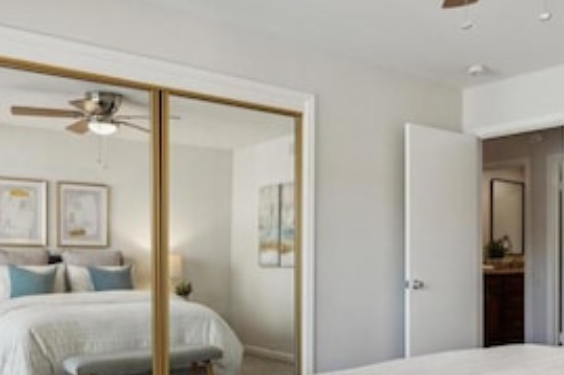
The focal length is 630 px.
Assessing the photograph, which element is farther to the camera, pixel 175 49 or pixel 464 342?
pixel 464 342

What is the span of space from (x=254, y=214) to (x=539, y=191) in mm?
4132

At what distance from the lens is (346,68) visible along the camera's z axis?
4298 mm

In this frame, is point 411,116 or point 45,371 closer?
point 45,371

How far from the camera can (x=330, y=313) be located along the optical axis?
4021 mm

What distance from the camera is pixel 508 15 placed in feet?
11.4

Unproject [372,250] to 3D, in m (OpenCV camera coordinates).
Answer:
(0.63, 0.44, 4.27)

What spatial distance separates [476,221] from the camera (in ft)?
15.3

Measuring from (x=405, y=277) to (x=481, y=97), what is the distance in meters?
1.57

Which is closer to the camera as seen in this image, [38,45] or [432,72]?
[38,45]

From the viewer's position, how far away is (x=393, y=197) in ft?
14.5

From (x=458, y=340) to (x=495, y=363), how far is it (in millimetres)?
2525

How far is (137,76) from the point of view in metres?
3.45

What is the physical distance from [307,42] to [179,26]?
0.84 meters

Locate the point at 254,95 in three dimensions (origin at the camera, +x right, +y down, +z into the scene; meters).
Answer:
(-0.15, -0.53, 3.84)

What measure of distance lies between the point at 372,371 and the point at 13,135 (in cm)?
210

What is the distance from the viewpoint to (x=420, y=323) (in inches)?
167

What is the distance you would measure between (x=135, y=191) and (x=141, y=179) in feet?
0.25

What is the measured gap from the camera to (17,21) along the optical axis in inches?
123

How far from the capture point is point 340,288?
409 cm

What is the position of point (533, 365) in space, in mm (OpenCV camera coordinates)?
(741, 524, 1746)
